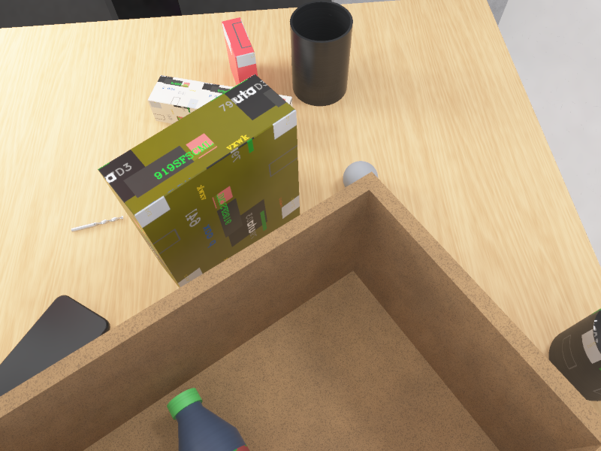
The range from the camera to the mug at pixel 318,58 is 0.590 m.
From the lens, the box at pixel 239,50 is about 0.603 m away.
From the viewpoint of this photo, the spot at 76,93 is 0.683 m away.
Between the spot at 332,25 and the spot at 232,350, the greater distance from the camera belongs to the spot at 332,25.
The camera is separated from the spot at 570,248 by 0.551 m.
The z-distance from the camera to the spot at 185,355 is 0.426 m.
A string stretched from the box at pixel 239,50 to the spot at 570,248 would measure 0.467 m.
Of the two, the spot at 374,67 and the spot at 401,247, the one nearest the camera is the spot at 401,247.
